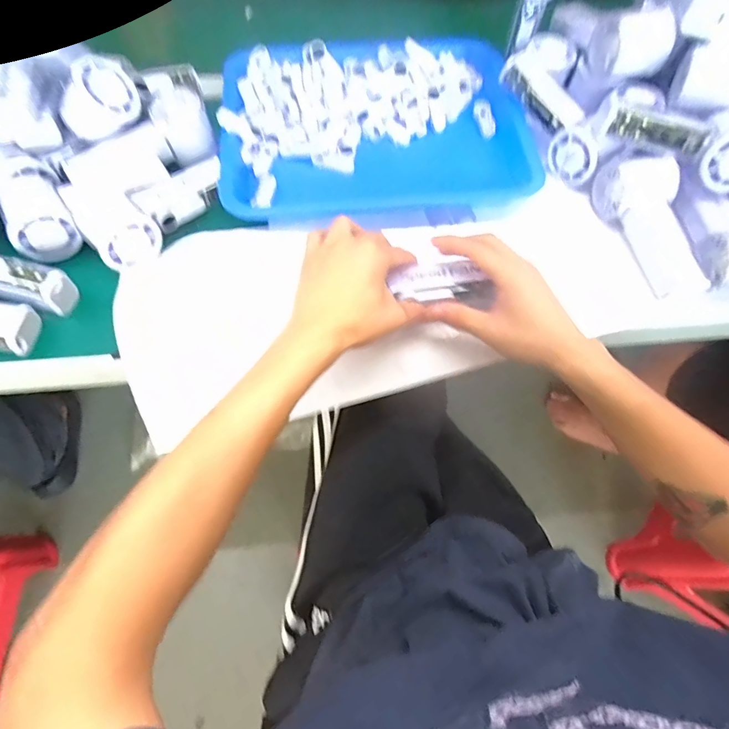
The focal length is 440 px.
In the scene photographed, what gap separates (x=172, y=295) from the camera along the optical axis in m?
0.427

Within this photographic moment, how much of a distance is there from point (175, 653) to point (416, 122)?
1.050 m

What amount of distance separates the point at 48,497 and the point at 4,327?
2.775ft

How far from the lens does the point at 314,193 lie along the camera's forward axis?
476 mm

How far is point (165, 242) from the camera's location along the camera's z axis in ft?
1.429

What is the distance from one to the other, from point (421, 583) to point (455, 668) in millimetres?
71

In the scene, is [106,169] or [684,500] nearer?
[684,500]

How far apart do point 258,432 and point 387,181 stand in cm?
33.7

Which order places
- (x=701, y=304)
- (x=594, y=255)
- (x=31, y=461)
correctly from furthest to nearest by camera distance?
(x=31, y=461) > (x=594, y=255) > (x=701, y=304)

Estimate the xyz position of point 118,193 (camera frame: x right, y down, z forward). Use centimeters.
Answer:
(-24.3, -16.9, 43.6)

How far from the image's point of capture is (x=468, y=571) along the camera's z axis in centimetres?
41.1

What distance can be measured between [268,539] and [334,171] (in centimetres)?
82.9

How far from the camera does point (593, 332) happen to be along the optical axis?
1.622 ft

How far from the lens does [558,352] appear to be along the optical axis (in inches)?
13.42

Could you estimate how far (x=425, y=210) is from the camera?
47.0 cm

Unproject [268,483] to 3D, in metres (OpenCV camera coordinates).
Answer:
(-0.218, 0.272, 1.008)

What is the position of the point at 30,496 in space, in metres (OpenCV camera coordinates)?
(-0.755, 0.297, 0.998)

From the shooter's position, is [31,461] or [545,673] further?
[31,461]

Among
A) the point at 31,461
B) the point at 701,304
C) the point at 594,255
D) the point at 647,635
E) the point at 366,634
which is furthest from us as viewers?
the point at 31,461

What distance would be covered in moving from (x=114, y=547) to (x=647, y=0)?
676mm

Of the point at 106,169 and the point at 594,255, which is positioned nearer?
the point at 106,169

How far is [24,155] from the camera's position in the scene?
431mm

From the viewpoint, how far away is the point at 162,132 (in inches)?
18.06
